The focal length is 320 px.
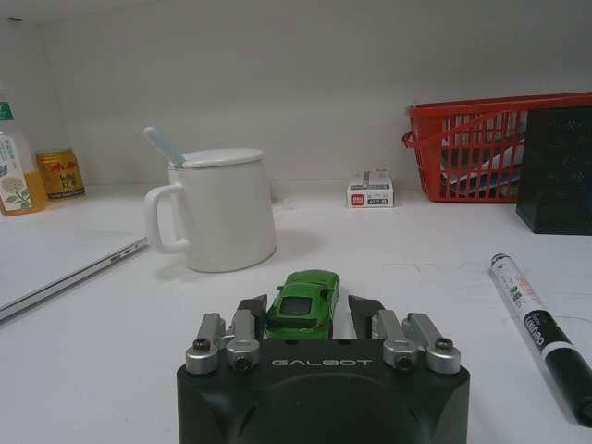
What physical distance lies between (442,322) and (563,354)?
56 mm

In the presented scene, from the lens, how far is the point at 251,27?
19.78 inches

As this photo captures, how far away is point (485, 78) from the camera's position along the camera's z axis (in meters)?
0.434

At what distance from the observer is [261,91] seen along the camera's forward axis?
1.732 ft

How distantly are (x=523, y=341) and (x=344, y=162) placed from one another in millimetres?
390

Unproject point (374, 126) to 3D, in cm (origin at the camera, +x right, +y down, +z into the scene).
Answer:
(12.3, -12.9, 49.5)

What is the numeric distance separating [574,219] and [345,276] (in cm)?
21.1

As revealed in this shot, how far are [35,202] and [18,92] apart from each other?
0.240 metres

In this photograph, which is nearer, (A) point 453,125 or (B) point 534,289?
(B) point 534,289

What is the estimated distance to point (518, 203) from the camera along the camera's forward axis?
1.059ft

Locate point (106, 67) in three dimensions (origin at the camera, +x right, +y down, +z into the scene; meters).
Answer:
(-0.352, -0.266, 0.597)

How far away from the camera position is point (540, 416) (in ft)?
0.419

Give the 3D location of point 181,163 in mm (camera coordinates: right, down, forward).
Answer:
(-89, -37, 254)

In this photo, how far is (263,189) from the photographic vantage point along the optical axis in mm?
273

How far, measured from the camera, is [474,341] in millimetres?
168

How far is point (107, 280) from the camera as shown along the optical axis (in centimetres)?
26.7

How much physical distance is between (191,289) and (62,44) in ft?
2.105

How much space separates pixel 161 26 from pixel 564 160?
0.597 metres

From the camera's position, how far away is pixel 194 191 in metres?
0.254

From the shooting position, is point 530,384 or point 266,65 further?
point 266,65

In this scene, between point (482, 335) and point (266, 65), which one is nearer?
point (482, 335)

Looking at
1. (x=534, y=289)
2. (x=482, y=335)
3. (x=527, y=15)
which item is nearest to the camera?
(x=482, y=335)

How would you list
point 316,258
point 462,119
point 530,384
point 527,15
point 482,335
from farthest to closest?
point 527,15 > point 462,119 > point 316,258 > point 482,335 > point 530,384
